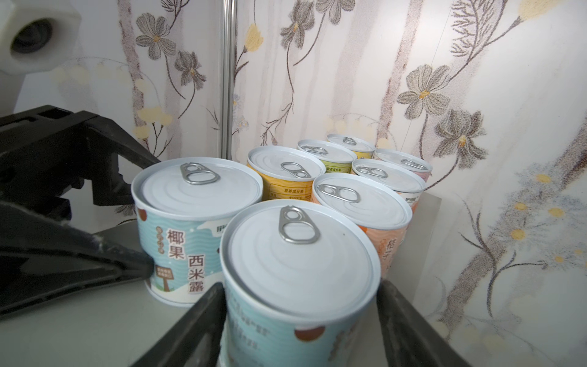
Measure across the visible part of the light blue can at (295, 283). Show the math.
Physical span ≈ 6.1 cm
Opposite edges: (225, 283), (378, 283)
Span in pixels = 378 − 225 = 153 px
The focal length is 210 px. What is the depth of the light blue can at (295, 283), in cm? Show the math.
Distance from the camera = focal length × physical span / span in pixels = 210 × 6.1 / 153 = 8.4 cm
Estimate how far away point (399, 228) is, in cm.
13.3
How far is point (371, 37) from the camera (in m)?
0.453
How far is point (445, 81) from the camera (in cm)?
39.3
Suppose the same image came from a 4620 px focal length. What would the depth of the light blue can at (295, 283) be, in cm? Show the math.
Distance from the camera = focal length × physical span / span in pixels = 4620 × 6.1 / 153 = 184.2 cm
